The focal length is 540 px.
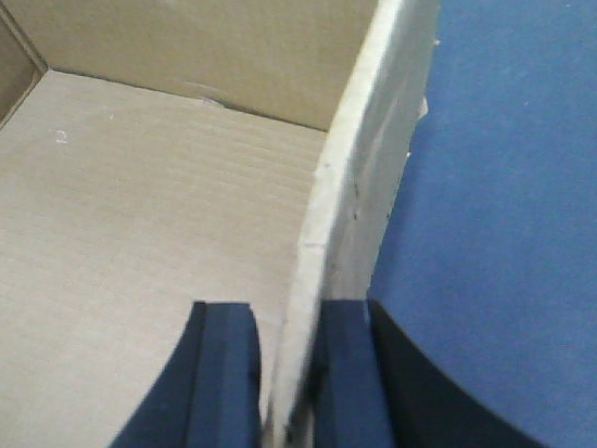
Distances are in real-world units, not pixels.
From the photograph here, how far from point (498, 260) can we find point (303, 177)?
0.227 metres

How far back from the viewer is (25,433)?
0.276 metres

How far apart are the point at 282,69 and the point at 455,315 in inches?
10.23

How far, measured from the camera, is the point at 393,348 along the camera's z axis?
91 millimetres

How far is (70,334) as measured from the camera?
0.290 meters

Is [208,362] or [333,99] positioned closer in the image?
[208,362]

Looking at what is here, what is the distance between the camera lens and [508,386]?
0.426 m

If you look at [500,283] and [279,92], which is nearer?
[279,92]

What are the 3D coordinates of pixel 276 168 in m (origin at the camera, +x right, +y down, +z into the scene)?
(-0.014, -0.034, 0.327)

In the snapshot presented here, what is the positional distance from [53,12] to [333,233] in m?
0.314

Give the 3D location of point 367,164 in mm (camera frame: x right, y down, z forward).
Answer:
(16, -14, 128)

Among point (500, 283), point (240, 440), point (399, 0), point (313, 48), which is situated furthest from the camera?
point (500, 283)

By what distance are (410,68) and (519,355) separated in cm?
33.6

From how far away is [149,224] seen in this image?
31.5 centimetres

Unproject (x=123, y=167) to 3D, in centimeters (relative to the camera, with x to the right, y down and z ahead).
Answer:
(-11.0, -3.6, 33.4)

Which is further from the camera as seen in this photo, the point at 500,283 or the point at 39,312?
the point at 500,283

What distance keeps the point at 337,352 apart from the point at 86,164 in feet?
0.955

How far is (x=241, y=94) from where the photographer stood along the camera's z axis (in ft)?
1.125

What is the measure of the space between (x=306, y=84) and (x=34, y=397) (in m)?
0.224

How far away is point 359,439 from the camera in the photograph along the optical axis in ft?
0.251

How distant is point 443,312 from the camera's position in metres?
0.454

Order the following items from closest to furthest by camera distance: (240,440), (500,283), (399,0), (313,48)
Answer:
(240,440)
(399,0)
(313,48)
(500,283)

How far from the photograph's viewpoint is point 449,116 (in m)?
0.539
